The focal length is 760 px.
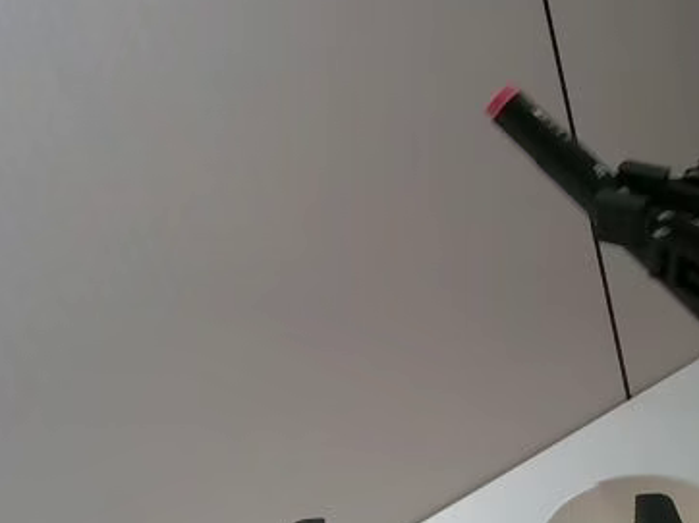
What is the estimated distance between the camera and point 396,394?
54.2 centimetres

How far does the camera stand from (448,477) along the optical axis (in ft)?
1.871

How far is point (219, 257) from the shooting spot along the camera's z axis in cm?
48.0

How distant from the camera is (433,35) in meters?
0.506

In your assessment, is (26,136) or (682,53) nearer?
(26,136)

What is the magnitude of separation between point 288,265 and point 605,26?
0.297 meters

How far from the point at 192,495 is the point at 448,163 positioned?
27.7 cm

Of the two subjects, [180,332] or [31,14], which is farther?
[180,332]

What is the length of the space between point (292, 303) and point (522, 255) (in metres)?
0.179

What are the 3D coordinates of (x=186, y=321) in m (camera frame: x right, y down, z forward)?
(-0.098, 0.037, 0.480)

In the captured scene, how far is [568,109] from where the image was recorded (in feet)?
1.827

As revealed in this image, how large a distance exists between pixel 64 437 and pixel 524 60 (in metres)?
0.386

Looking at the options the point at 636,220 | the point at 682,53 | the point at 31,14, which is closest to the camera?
the point at 636,220

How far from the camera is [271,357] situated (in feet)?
1.652

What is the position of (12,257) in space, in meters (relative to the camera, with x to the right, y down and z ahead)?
(-0.181, -0.002, 0.438)

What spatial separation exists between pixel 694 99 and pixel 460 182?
230 mm

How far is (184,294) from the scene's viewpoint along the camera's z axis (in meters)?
0.476

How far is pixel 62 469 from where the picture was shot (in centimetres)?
46.7

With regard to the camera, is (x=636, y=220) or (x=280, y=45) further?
(x=280, y=45)

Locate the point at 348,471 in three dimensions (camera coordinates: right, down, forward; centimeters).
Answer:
(0.0, 14.8, 53.8)

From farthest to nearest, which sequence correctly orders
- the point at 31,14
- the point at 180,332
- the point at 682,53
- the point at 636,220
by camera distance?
the point at 682,53
the point at 180,332
the point at 31,14
the point at 636,220

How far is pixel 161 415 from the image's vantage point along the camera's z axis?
483 mm

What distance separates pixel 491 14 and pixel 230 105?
191 millimetres
